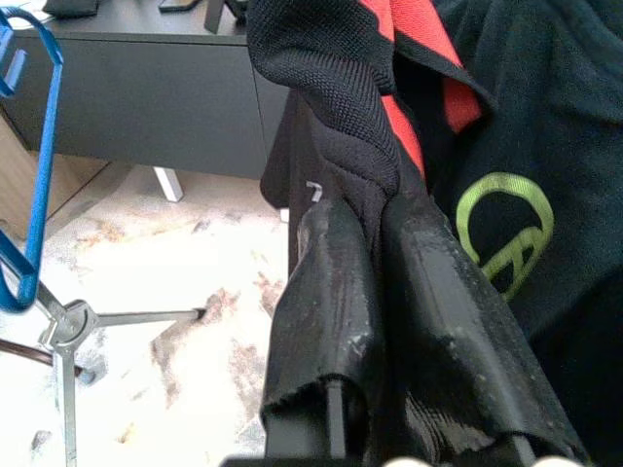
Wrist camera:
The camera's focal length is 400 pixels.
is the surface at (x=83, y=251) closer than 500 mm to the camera no
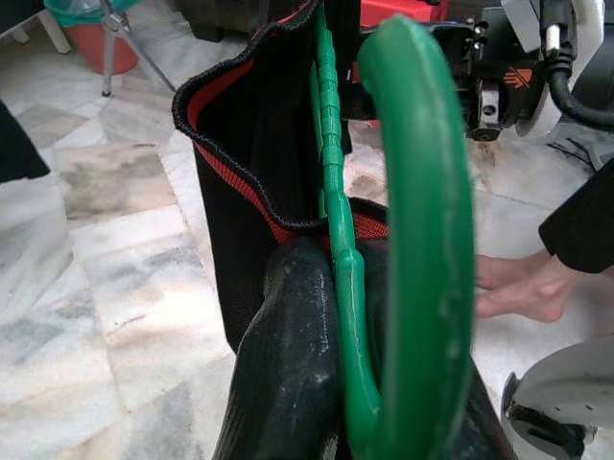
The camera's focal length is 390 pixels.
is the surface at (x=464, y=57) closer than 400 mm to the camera yes
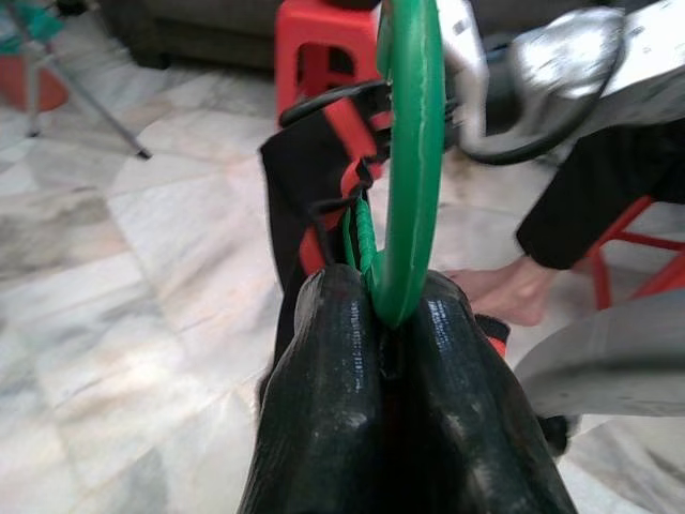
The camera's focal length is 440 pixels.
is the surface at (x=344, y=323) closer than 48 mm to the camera no
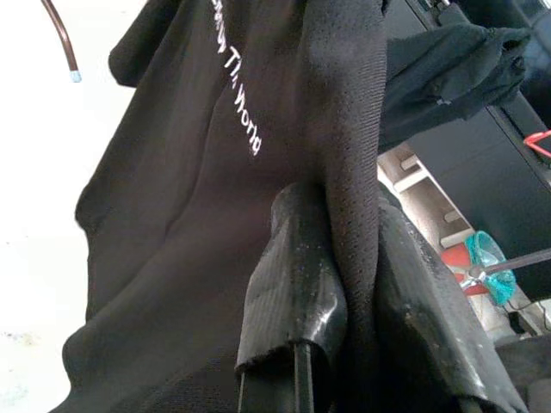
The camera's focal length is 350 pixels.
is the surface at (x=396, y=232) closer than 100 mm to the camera yes
